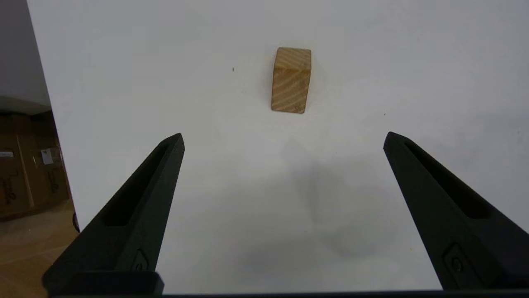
How wide is the rectangular block near (292, 58), for grasping purposes? Answer in inches. Leave out the unit.

1.0

From where this photo was taken, how far away is the rectangular block near (292, 58)? Answer in inches. Leave out the unit.

7.2

Estimate the physical length of the rectangular block near (292, 58) from the picture. Answer in inches. Leave out the unit.

1.8

